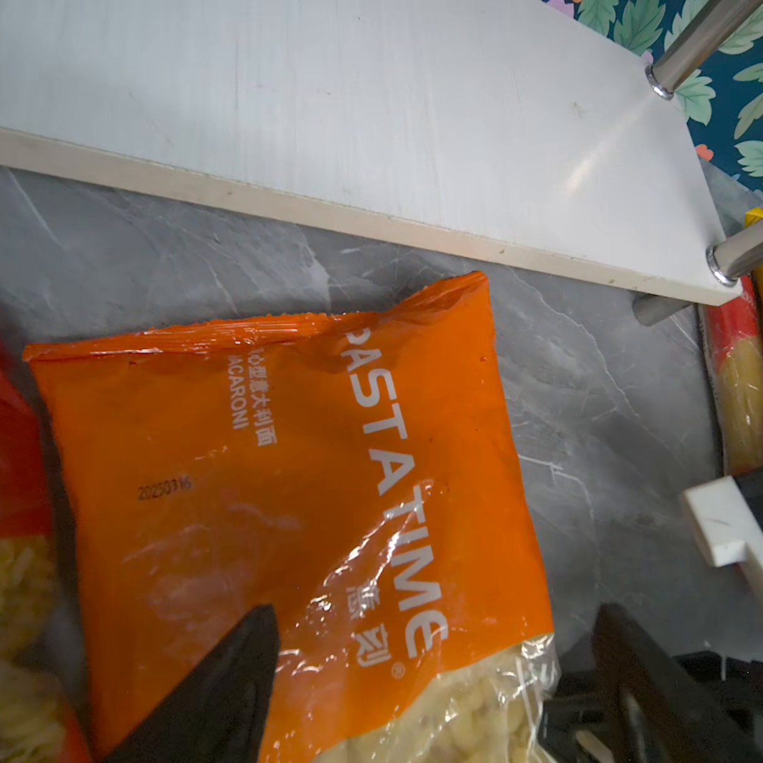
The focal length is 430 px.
[INFO] fingers to the orange bag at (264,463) forward along the approach axis (centimeters): 6.4
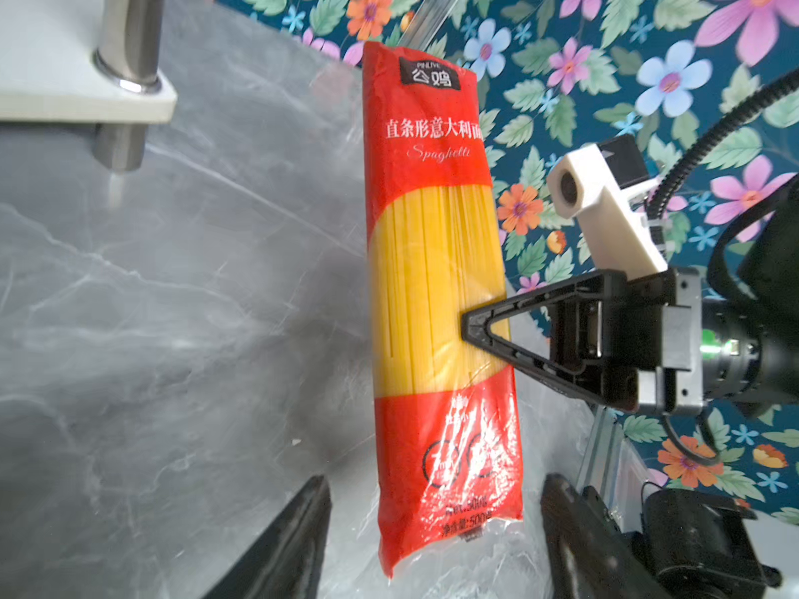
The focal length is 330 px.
[INFO] fingers to the long red spaghetti pack forward along the approach axis (centimeters): 10.1
